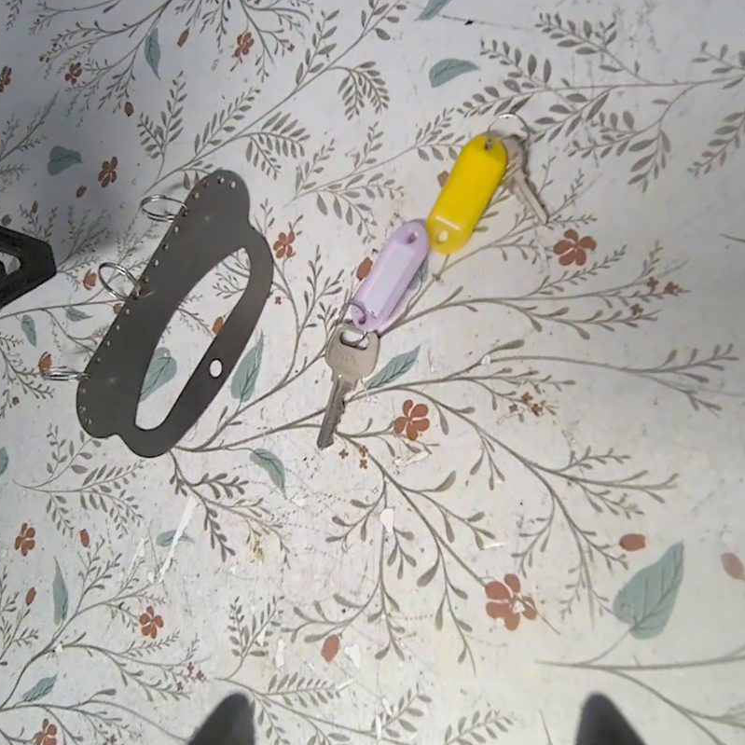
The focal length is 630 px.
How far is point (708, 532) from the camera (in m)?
0.208
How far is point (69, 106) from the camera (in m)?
0.391
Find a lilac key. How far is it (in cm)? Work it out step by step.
Position in the image: (377, 303)
Edge pixels: (362, 331), (420, 221)
Apparent span = sqrt((420 - 362)^2 + (331 - 221)^2) = 124 px
Actual span ≈ 5.0 cm
Depth = focal length * actual span / apparent span = 630 * 5.0 / 124 = 25.4 cm
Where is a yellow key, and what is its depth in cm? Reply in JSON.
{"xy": [476, 174], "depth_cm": 25.6}
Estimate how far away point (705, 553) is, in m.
0.207
